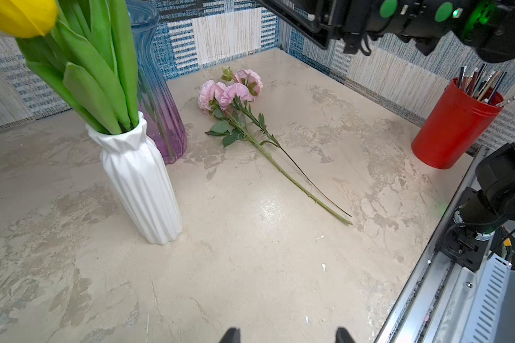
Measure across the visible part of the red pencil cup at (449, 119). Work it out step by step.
Physical size ≈ 10.4 cm
Edges: (433, 109), (477, 137)
Apparent size = √((477 - 433)² + (137 - 109)²) = 52 px
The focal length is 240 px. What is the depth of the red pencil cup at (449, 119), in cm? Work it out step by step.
Depth = focal length · physical size / apparent size = 240 · 10.4 / 52 = 48.0 cm
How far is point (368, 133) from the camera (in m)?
0.620
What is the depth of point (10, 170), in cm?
41.2
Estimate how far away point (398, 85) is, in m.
0.721
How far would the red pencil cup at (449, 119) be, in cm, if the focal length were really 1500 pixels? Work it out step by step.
Depth = focal length · physical size / apparent size = 1500 · 10.4 / 52 = 300.0 cm
